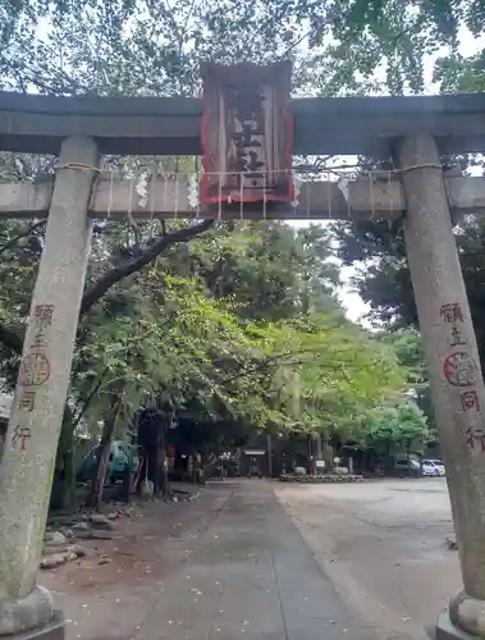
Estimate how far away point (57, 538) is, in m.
8.680
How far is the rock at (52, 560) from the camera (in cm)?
728.5
